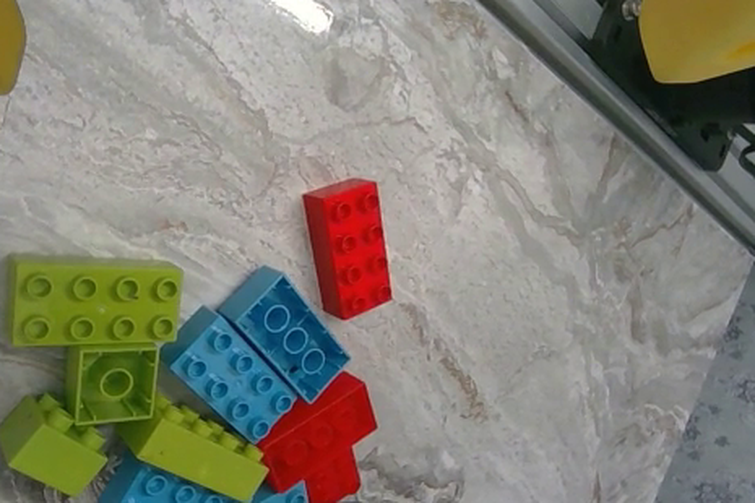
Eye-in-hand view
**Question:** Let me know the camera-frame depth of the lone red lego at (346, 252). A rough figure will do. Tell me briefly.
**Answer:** 30 cm.

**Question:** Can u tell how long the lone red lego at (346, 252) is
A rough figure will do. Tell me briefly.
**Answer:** Probably 7 cm.

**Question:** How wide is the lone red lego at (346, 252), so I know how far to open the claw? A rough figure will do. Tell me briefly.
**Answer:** My estimate is 4 cm.

